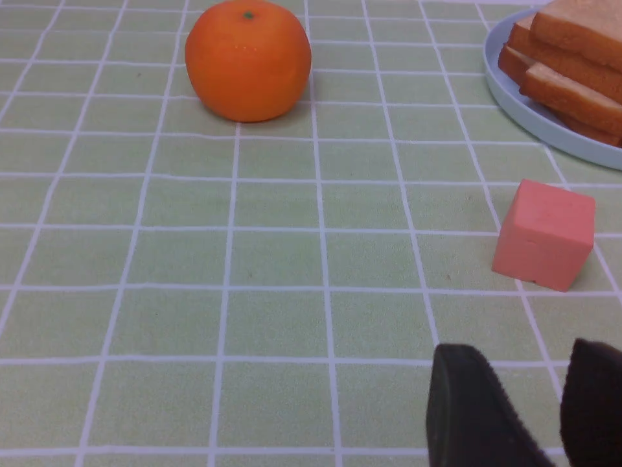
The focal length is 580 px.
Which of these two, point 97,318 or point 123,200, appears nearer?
point 97,318

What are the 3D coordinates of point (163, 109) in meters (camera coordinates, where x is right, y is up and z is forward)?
(-0.095, 0.080, 0.377)

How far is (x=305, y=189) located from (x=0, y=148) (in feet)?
0.59

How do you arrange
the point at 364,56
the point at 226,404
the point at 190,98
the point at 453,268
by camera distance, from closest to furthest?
the point at 226,404
the point at 453,268
the point at 190,98
the point at 364,56

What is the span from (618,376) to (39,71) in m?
0.40

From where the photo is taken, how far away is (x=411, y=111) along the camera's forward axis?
1.289 ft

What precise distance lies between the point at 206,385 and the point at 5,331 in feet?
0.31

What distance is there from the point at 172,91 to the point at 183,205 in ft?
0.36

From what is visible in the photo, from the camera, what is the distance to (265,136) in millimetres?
364

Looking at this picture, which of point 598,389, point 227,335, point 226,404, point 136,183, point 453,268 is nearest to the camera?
point 598,389

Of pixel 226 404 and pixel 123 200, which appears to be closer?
pixel 226 404

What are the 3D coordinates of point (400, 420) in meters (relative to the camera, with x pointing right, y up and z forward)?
(0.036, -0.076, 0.240)

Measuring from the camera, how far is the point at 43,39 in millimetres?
427

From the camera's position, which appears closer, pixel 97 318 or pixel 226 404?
pixel 226 404

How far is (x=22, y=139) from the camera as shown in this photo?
0.35 m

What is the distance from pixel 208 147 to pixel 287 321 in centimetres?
13.5

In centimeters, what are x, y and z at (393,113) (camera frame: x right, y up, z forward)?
(5.4, 7.9, 38.9)

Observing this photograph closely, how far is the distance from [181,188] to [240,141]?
0.05 meters

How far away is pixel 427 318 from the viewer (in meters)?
0.28

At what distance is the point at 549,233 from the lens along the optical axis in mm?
272

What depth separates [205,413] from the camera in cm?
23.6

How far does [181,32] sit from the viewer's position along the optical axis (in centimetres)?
44.6

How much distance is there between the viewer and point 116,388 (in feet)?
0.79
